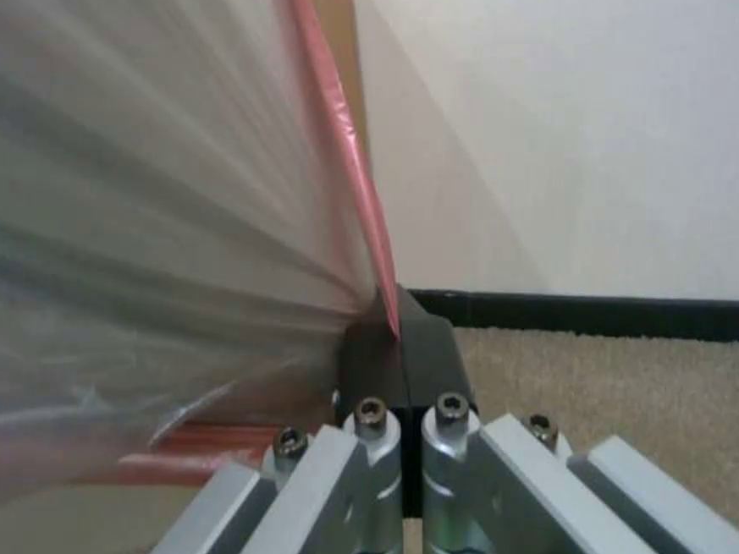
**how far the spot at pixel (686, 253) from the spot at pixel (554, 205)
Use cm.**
19.8cm

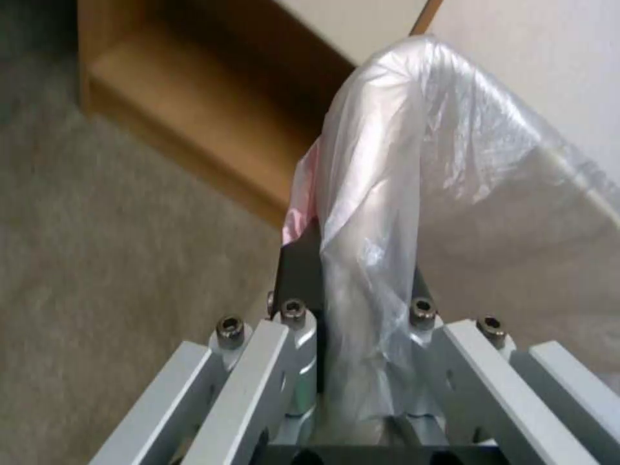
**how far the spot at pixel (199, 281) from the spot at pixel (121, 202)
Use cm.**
15.1cm

